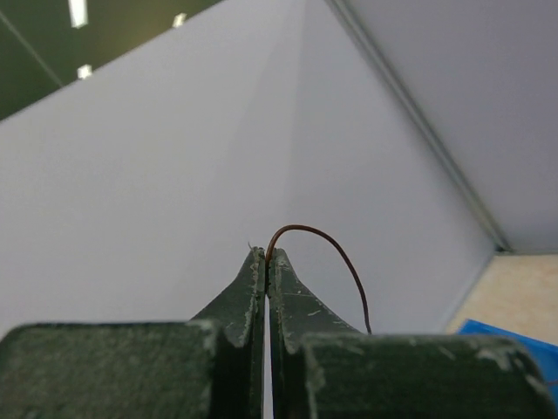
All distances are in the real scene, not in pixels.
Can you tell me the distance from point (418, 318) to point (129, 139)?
0.79 m

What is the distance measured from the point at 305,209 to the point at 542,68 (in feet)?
1.79

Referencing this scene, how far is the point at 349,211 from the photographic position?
89.9cm

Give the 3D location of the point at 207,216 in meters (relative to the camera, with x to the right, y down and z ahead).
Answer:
(-0.146, 0.013, 0.761)

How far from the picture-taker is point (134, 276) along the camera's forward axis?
0.69 m

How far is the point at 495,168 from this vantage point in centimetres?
95.9

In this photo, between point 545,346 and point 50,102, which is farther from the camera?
point 50,102

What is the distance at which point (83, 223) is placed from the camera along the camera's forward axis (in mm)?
669

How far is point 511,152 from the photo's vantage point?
90.3 centimetres

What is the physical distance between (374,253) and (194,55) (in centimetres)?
60.8

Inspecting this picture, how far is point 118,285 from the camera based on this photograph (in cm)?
67.8

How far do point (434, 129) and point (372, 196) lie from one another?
0.881 ft

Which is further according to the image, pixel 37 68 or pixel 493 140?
pixel 37 68

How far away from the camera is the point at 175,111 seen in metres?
0.76

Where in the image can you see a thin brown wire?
(301, 228)

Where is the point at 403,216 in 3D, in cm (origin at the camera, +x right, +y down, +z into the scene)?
(31.4, 1.7, 96.4)

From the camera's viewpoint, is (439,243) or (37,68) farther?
(37,68)

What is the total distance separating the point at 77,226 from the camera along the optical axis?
0.67 m
